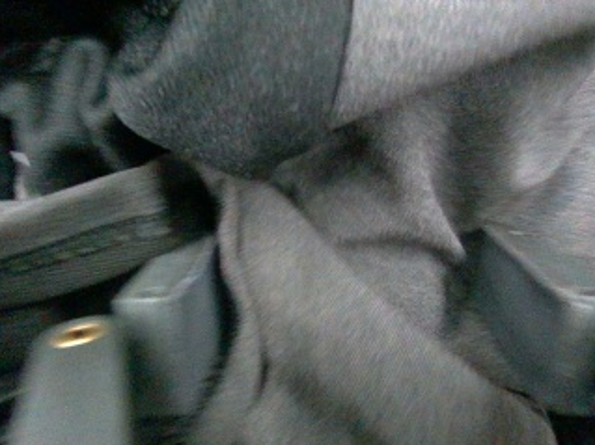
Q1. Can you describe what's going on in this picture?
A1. This is a blurry close-up of crumpled fabric in lighter and darker shades of grey, filling most of the view. Grey gripper parts reach in from the lower left and the right, and one on the left has a brass-coloured ring with a hole in it.

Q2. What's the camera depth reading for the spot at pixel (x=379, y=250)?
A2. Approximately 3.7 in

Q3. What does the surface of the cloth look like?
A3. It has a fine, speckled heather-grey texture.

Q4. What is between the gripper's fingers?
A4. Grey fabric.

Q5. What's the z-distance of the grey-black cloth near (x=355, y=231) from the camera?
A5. Approximately 3.7 in

